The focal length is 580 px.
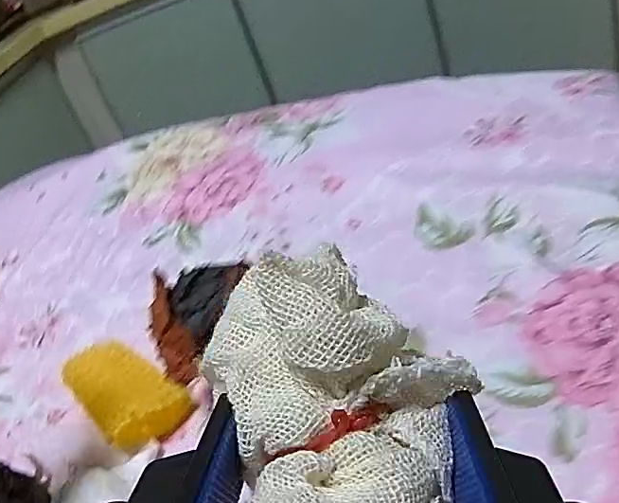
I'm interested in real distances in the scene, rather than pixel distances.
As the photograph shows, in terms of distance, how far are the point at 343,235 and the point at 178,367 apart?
14.1 centimetres

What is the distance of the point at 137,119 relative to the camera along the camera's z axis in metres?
1.245

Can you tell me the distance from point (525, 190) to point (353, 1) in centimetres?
85.5

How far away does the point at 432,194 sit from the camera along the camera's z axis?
1.131ft

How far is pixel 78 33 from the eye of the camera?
1.115 meters

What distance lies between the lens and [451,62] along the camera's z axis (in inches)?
43.91

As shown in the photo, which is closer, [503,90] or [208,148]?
[503,90]

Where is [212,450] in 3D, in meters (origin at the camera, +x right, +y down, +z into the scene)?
(-0.018, 0.035, 0.099)

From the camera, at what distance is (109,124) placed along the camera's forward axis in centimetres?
126.0

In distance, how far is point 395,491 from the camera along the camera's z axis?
97 mm

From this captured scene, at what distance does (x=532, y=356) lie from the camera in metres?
0.238

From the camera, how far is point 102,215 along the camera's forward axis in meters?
0.463

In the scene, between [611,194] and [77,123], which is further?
[77,123]

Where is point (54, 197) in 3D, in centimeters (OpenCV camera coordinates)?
(-24.1, -5.2, 51.2)

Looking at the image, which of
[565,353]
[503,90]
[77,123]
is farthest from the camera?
[77,123]

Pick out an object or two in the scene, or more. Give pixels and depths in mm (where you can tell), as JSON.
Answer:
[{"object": "pink floral table", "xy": [540, 178], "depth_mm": 328}, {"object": "cream mesh rag", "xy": [342, 481]}, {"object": "pink floral cloth", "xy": [588, 254], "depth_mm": 270}]

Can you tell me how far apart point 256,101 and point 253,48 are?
119mm

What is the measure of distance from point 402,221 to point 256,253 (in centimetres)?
9.3
